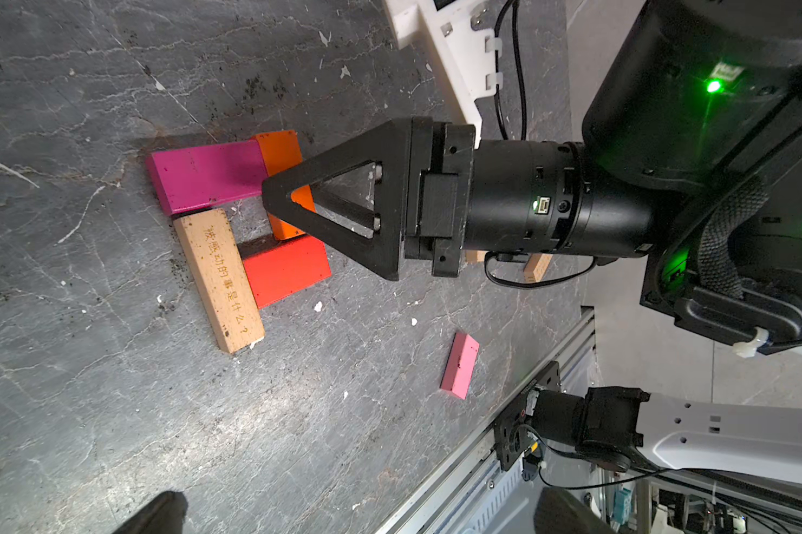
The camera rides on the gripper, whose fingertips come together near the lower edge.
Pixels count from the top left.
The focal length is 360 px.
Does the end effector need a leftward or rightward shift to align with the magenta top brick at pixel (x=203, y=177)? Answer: left
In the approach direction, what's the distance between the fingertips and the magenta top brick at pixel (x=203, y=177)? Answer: 6 in
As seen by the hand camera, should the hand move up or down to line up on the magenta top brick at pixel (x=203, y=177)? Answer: up
